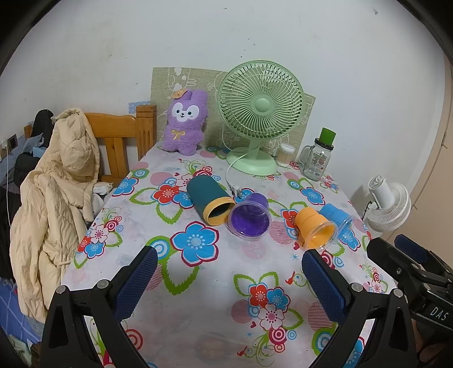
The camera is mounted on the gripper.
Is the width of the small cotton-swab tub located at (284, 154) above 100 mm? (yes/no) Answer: no
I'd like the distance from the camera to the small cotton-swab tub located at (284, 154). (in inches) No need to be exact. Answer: It's roughly 23 in from the lens.
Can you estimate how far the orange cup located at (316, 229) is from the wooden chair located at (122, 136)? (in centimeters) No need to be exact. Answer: Straight line: 69 cm.
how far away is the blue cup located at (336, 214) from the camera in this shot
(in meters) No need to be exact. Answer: Roughly 0.32 m from the viewpoint.
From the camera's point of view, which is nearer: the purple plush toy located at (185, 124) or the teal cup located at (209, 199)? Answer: The teal cup is closer.
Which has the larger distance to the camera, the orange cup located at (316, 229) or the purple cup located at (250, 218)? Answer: The purple cup is deeper.
